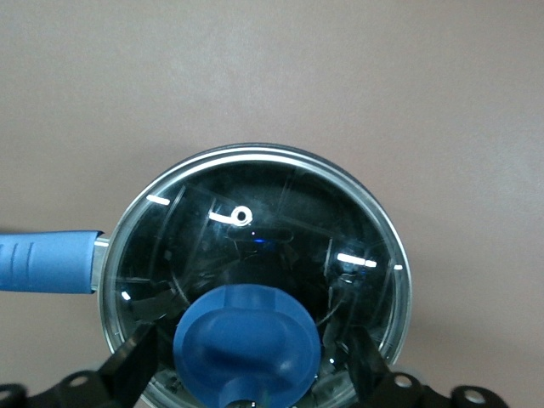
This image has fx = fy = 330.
Up or down, going by the wrist camera, to point the end effector at the lid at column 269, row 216? Reply in plain English.
I'd say up.

quick check: the handle at column 52, row 263 left or right of the tool tip
Reply in plain English.
Going by the photo, left.

Looking down the gripper's axis, how far ahead of the tips is the lid? Reply in plain English.
Close to 13 mm.

Approach-axis distance from fingertips to the handle at column 52, row 263, please. Reply in plain English.
Close to 22 mm.

How far is the lid laterally from where the fingertips are? Reply in plain English.
It comes to 7 mm to the right.

For the tool to point directly at the handle at column 52, row 263, does it move up or down in the camera picture? Reply in plain English.
Go up.

